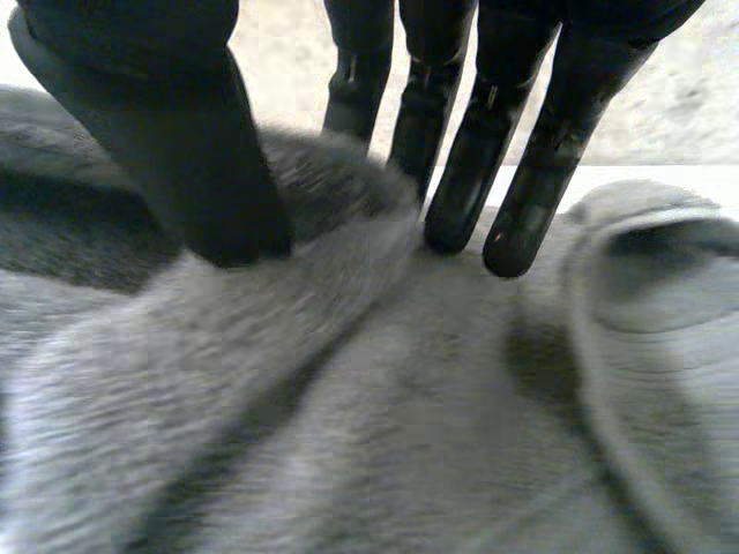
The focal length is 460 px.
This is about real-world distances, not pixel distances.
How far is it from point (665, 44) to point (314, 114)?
46.2 cm

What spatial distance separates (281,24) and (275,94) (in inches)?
3.97

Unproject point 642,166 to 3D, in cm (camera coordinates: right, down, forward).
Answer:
(32.5, -12.5, 52.9)

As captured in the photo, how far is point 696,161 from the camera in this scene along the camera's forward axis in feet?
1.667

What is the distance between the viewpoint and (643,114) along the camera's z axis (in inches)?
20.34

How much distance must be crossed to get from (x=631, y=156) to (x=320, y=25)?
453mm

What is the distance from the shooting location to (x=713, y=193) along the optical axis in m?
0.440

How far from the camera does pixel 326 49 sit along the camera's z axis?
66.1 cm

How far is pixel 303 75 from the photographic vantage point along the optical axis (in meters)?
0.695

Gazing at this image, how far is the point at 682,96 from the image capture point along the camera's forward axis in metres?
0.494

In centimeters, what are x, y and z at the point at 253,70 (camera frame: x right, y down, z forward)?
(-18.1, -32.7, 73.2)

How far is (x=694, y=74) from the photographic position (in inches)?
18.99

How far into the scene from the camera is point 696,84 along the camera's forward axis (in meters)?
0.485

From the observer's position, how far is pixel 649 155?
527 millimetres

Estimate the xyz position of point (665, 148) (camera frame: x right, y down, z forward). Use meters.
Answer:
(0.345, -0.144, 0.518)
